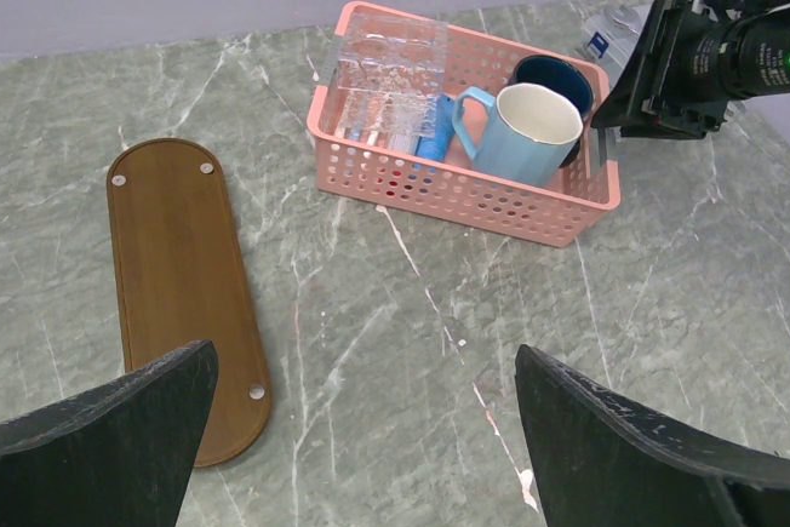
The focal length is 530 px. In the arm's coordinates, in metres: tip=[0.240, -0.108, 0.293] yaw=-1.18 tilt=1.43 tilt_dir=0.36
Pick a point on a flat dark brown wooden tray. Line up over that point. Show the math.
Flat dark brown wooden tray: at (182, 268)
Going straight down, the gripper lands at: (306, 510)
Error right in the picture: about -0.119 m
Error up in the picture: about 0.179 m
Picture right, in the arm's axes = (cos(yaw), sin(yaw)) = (cos(-1.18), sin(-1.18)) = (0.381, -0.925)
Picture up, in the arm's axes = (-sin(yaw), cos(yaw)) = (0.925, 0.381)
Move = error right * picture right + error up * picture up = -0.119 * (0.381, -0.925) + 0.179 * (0.925, 0.381) = (0.120, 0.178) m
New position = tip + move = (0.240, -0.108) + (0.120, 0.178) = (0.360, 0.070) m
Length of the move = sqrt(0.120^2 + 0.178^2) = 0.215 m
Lined up before the move (within 0.02 m)? 0.215 >= 0.02, so no
